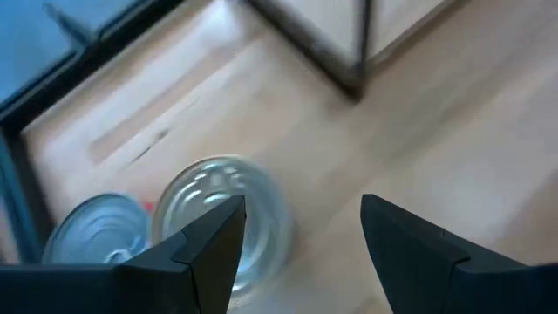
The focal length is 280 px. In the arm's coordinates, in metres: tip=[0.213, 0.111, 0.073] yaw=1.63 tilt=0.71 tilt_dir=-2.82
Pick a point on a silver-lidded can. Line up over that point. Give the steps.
Silver-lidded can: pixel (101, 235)
Where the gripper would land: (325, 229)
Offset right in the image: about -0.145 m
Offset up in the image: about -0.003 m
Image right, in the arm's axes = (cos(yaw), sin(yaw)) = (cos(1.63), sin(1.63)) = (-0.059, 0.998)
Image up, in the arm's axes = (-sin(yaw), cos(yaw)) = (-0.998, -0.059)
Move = offset right * image right + offset up * image up = -0.145 * (-0.059, 0.998) + (-0.003) * (-0.998, -0.059) = (0.012, -0.145) m
Goal = tip + move = (0.213, 0.111) + (0.012, -0.145) = (0.225, -0.034) m
Length of the move = sqrt(0.012^2 + (-0.145)^2) = 0.145 m
Lined up to begin with (within 0.02 m)? 0.145 >= 0.02, so no
